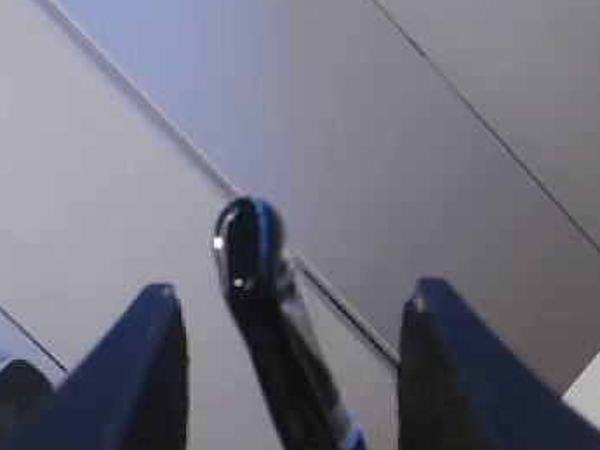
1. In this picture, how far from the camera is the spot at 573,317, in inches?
Roughly 62.2 inches.
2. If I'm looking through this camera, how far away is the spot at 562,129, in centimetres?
The camera is 153.8 centimetres from the spot at 562,129.
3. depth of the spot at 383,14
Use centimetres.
It's about 144.8 centimetres away.
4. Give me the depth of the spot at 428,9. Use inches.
About 57.5 inches from the camera.
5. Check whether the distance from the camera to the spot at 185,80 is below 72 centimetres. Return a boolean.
False
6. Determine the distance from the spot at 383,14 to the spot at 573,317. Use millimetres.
That's roughly 646 millimetres.
